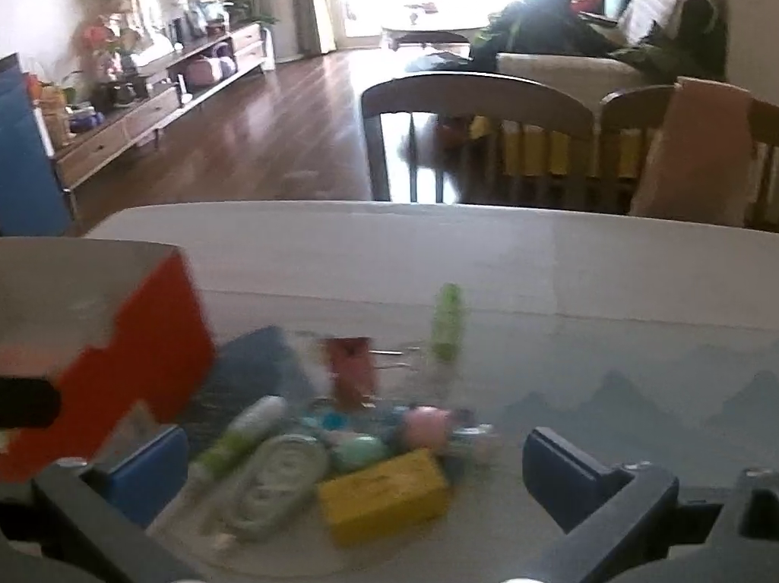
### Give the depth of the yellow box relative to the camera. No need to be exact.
32 centimetres

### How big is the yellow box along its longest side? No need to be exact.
7 centimetres

